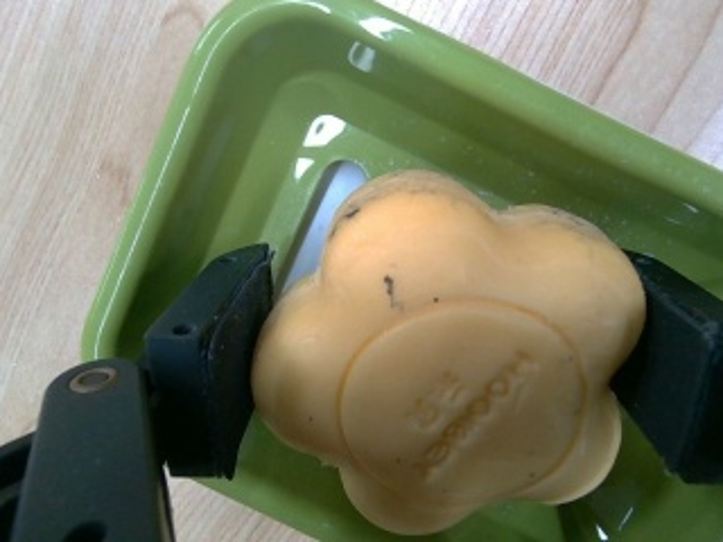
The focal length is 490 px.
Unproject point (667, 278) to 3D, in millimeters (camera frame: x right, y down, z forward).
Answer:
(49, 1, 76)

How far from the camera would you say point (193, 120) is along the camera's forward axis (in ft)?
0.274

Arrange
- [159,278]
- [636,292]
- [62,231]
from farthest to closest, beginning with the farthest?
[62,231] > [159,278] > [636,292]

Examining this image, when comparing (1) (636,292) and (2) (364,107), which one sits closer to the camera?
(1) (636,292)

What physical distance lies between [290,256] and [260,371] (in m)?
0.043

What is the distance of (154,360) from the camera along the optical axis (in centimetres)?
6.6

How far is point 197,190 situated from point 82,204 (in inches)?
2.03

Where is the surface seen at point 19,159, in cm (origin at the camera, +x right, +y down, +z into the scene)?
(-8.6, -2.8, 12.5)

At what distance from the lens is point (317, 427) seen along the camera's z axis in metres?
0.067

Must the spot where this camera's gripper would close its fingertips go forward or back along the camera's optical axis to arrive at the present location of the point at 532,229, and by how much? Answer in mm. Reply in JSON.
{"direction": "back", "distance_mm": 44}

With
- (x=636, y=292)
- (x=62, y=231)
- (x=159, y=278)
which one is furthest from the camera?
(x=62, y=231)

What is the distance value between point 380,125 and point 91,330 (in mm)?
68

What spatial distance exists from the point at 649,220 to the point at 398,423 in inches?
2.37

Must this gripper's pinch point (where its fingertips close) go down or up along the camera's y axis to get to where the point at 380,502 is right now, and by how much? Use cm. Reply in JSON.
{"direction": "down", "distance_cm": 3.2}

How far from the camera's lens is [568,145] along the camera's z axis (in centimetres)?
8.0

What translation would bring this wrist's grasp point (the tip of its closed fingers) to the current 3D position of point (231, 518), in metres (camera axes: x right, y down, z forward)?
(-0.049, 0.065, 0.022)

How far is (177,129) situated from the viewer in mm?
84

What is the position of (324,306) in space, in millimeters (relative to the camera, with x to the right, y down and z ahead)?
(-5, 5, 66)

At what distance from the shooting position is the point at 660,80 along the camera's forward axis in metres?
0.108

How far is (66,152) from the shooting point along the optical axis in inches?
4.88

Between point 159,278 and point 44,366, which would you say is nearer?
point 159,278

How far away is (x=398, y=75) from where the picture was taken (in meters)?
0.083

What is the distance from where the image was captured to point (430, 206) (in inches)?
2.45

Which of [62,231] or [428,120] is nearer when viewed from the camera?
[428,120]

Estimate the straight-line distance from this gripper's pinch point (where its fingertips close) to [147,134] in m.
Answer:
0.076

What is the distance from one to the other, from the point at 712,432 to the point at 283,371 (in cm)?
5.7
